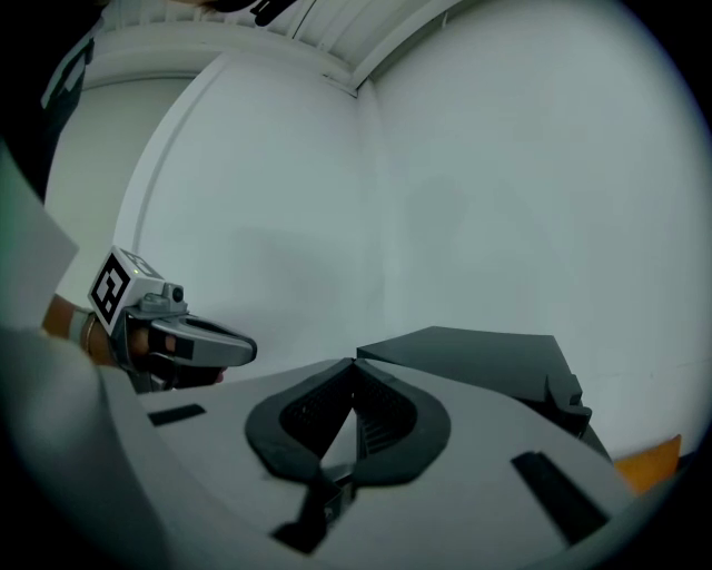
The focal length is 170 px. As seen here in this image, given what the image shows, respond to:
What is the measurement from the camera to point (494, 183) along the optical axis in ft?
1.271

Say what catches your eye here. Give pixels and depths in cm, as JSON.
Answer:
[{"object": "fridge", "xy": [477, 357], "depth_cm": 24.8}]

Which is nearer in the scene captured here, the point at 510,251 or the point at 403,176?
the point at 510,251

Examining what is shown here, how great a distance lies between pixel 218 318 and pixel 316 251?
444mm

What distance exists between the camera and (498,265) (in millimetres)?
397

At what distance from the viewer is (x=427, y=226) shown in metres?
0.591

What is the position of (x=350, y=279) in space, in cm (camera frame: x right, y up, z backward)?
(-2.2, -0.2, -77.8)

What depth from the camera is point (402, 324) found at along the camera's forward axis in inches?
26.47

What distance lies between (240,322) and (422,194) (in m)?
0.825

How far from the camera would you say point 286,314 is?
0.598 metres

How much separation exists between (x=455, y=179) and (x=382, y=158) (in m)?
0.436

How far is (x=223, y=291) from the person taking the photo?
1.558 feet

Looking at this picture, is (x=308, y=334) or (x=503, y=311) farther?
(x=308, y=334)

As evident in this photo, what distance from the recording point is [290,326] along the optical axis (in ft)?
1.986

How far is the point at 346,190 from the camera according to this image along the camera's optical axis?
0.794 meters

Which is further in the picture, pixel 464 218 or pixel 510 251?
pixel 464 218

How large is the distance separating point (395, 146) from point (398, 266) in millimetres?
620

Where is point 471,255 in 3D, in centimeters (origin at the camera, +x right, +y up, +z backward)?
(36.2, 7.5, -46.5)
